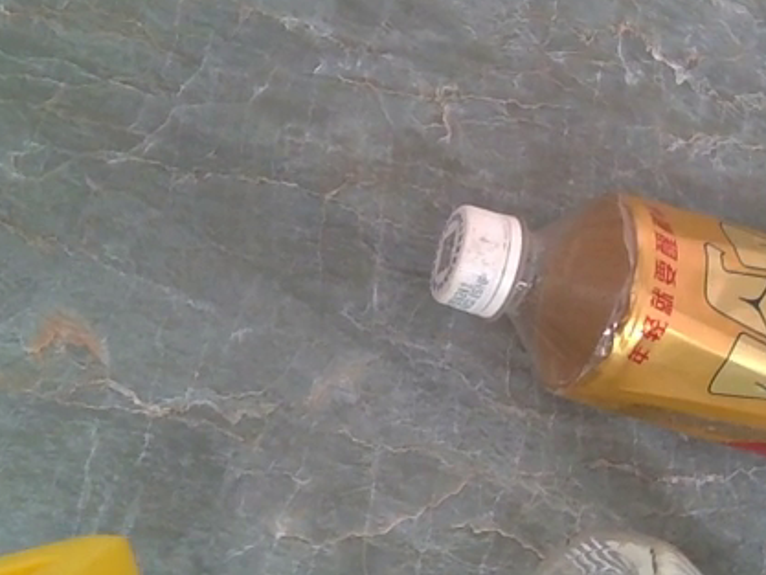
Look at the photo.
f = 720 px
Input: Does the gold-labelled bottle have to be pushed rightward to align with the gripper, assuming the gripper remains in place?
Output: no
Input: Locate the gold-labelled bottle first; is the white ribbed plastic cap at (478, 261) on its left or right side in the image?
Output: left
